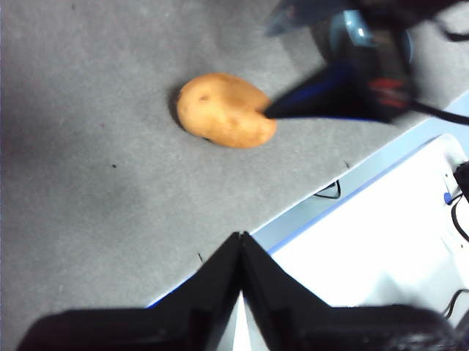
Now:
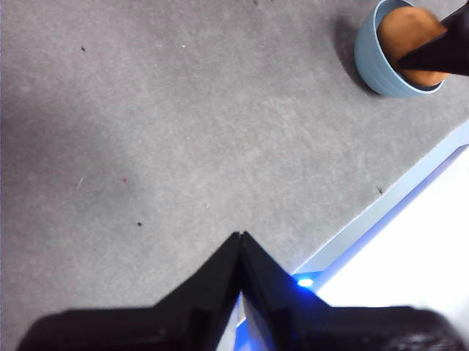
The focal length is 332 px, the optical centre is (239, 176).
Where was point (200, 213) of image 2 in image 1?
[172, 164]
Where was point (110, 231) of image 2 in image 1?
[85, 168]
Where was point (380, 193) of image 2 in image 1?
[347, 167]
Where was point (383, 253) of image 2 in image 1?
[347, 222]
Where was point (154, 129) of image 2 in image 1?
[134, 84]
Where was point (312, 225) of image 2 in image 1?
[279, 188]
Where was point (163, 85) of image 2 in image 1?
[145, 47]
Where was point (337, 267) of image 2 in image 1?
[301, 229]
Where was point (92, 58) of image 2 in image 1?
[80, 17]
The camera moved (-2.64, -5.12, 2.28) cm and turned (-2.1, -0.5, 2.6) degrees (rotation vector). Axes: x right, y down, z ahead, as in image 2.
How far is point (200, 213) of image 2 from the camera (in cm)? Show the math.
In image 1: (172, 164)
Lens distortion: small
With the camera's turn undone = (172, 164) rotated by (2.1, 0.5, -2.6) degrees = (174, 155)
Disparity in y = 155 − 213 = -58 px
Pixels from centre = 155 − 176 = -21 px
Depth = (focal length × move down − pixels from centre × move ahead) ÷ disparity = (332 × (-5.12) − (-21) × 2.28) ÷ (-58) = (-1699.84 − (-47.88)) ÷ (-58) = -1651.96 ÷ (-58) = 28.5 cm
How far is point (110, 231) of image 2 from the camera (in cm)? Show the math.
In image 1: (85, 168)
Lens distortion: small
With the camera's turn undone = (85, 168) rotated by (2.1, 0.5, -2.6) degrees = (88, 163)
Disparity in y = 163 − 231 = -68 px
Pixels from centre = 163 − 176 = -13 px
Depth = (focal length × move down − pixels from centre × move ahead) ÷ disparity = (332 × (-5.12) − (-13) × 2.28) ÷ (-68) = (-1699.84 − (-29.64)) ÷ (-68) = -1670.2 ÷ (-68) = 24.6 cm
